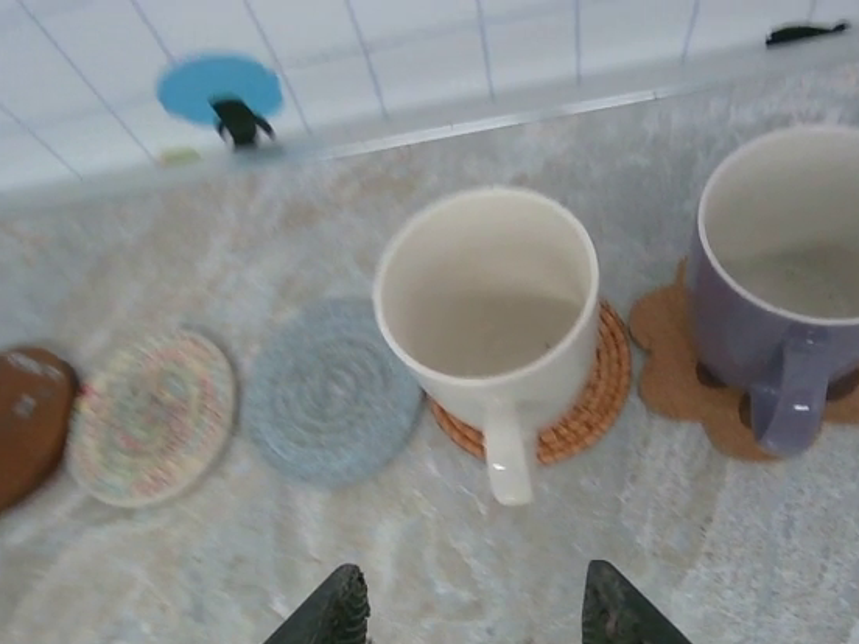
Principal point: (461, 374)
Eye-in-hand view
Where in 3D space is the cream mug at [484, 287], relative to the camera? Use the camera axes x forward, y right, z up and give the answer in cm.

(27.5, 1.0, 3.9)

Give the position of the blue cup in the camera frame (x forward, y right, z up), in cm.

(27.5, 16.5, 6.0)

